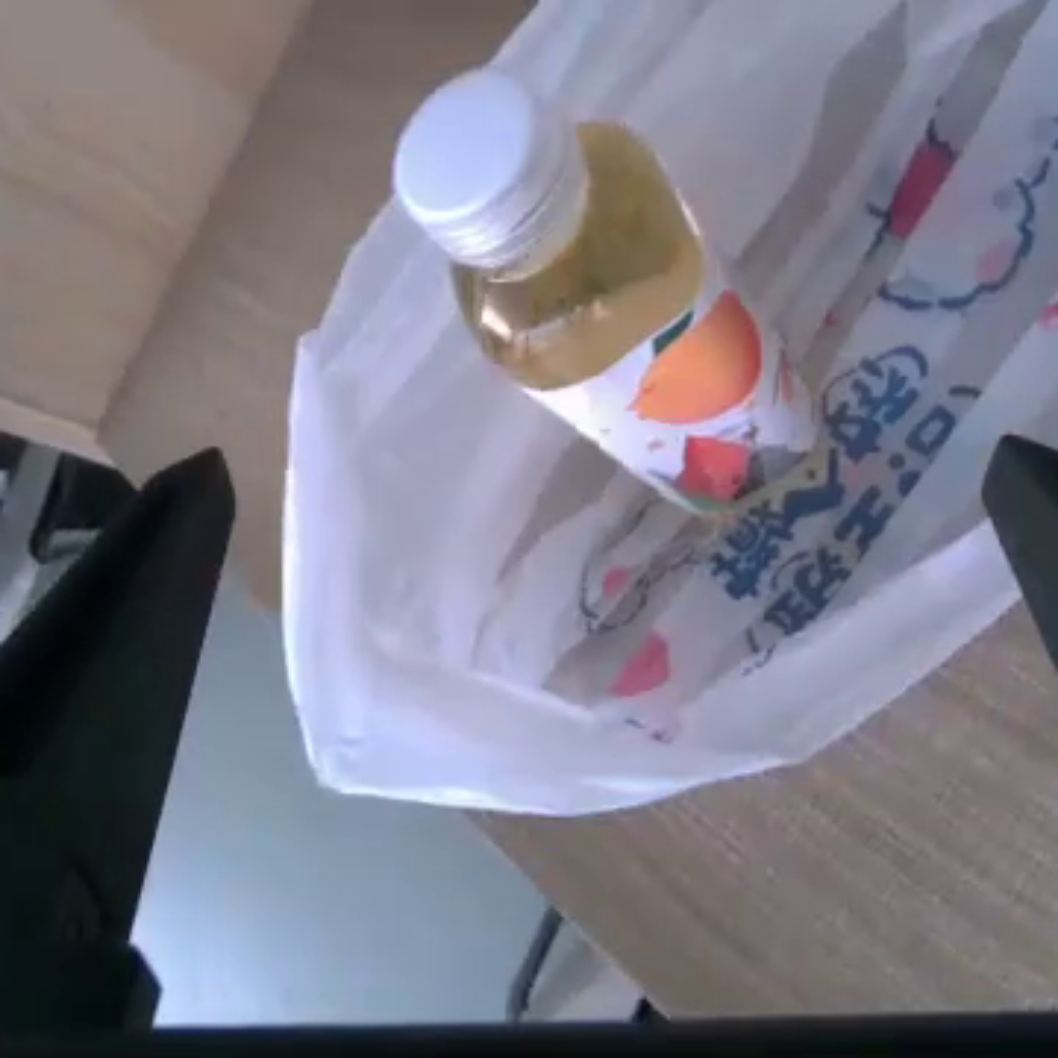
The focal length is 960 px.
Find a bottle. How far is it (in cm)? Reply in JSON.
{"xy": [603, 307], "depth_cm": 22.6}
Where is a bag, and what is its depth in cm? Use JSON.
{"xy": [1009, 189], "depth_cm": 31.5}
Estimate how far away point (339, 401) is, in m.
0.274
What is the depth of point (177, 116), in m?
0.570
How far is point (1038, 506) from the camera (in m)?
0.107
